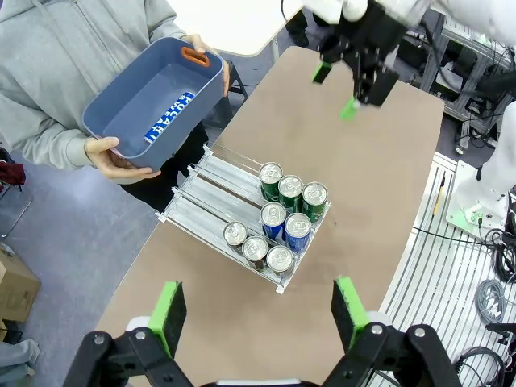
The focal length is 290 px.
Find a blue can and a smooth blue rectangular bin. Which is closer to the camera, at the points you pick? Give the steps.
Blue can: at (298, 225), depth ≈ 56.0 cm
Smooth blue rectangular bin: at (169, 68), depth ≈ 65.2 cm
Depths: 56.0 < 65.2
Answer: blue can
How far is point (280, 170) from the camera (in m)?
0.614
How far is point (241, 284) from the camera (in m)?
0.665
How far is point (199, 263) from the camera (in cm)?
69.7
